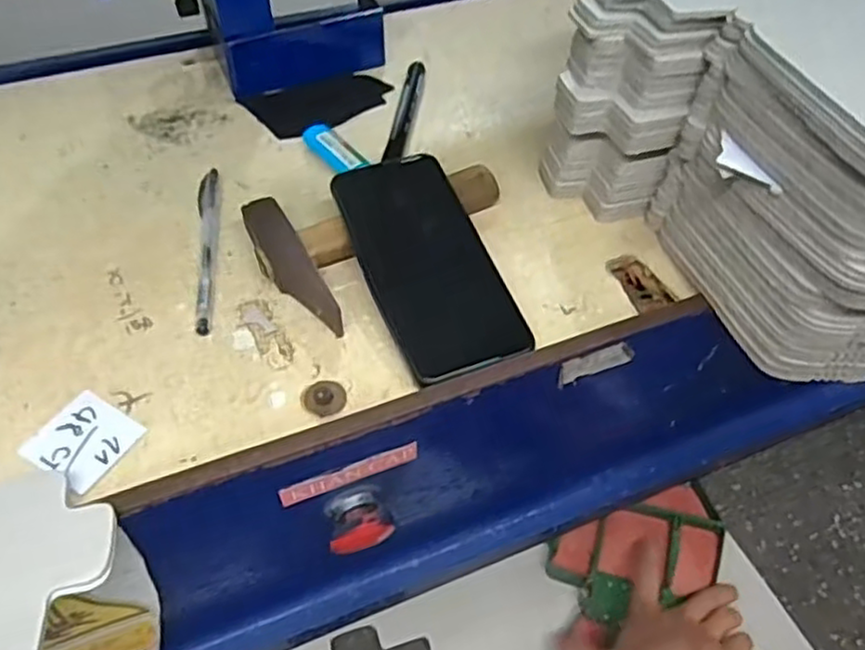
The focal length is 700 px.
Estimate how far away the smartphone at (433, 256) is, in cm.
42.8
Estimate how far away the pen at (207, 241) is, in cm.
46.1
